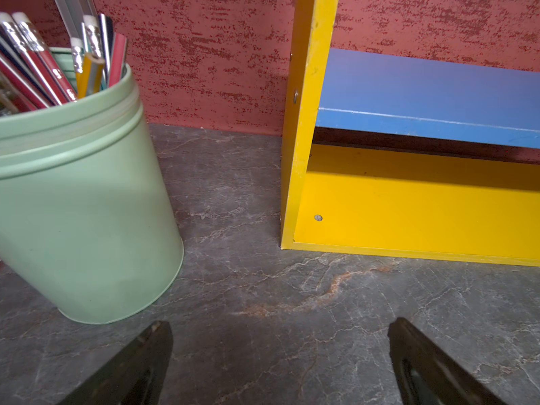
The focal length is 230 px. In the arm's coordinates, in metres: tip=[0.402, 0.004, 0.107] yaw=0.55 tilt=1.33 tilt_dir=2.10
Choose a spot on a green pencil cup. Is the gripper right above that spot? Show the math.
Green pencil cup: pixel (64, 197)
Where the gripper would land: (265, 392)
Error right in the picture ≈ -0.108 m
Error up in the picture ≈ 0.046 m
Picture right, in the arm's axes = (cos(yaw), sin(yaw)) = (cos(0.55), sin(0.55)) = (0.853, 0.523)
Picture up, in the arm's axes = (-sin(yaw), cos(yaw)) = (-0.523, 0.853)
Move = error right × picture right + error up × picture up = -0.108 × (0.853, 0.523) + 0.046 × (-0.523, 0.853) = (-0.116, -0.017) m
New position = tip + move = (0.402, 0.004) + (-0.116, -0.017) = (0.286, -0.013) m
Length of the move = √((-0.116)² + (-0.017)²) = 0.117 m
Lined up (within 0.02 m)? 0.117 ≥ 0.02, so no
